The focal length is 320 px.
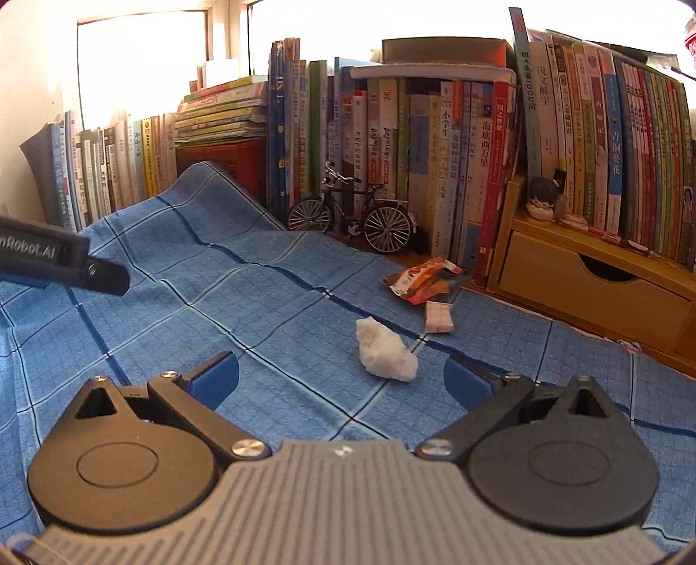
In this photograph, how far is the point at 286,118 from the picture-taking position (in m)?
0.42

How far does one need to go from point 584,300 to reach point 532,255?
81 mm

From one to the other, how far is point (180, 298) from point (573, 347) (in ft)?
1.36

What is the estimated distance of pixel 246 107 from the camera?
1.453ft

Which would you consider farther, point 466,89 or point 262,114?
point 262,114

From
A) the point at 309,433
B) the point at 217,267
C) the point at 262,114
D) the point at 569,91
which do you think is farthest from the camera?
the point at 262,114

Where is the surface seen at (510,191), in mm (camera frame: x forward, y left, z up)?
(298, -172, 88)

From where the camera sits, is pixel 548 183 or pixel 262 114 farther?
pixel 262 114

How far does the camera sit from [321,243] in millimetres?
432

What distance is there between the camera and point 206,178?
1.581 ft

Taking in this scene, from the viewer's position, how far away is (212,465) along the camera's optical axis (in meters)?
0.05

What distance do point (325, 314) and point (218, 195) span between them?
0.30 metres

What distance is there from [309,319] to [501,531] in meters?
0.28

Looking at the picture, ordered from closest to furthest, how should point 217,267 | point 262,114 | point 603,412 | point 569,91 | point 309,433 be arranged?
point 603,412 < point 309,433 < point 569,91 < point 217,267 < point 262,114

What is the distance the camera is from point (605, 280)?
261 millimetres

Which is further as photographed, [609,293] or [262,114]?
[262,114]

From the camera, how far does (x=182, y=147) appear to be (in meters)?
0.54

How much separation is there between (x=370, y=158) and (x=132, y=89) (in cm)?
61.9

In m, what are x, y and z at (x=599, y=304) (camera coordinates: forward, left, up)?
(0.268, -0.273, -0.031)

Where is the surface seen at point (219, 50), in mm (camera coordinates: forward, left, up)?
(683, 341, 621)

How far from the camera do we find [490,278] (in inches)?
13.91

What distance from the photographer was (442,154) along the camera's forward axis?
361 mm

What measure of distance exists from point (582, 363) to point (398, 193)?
1.004 feet
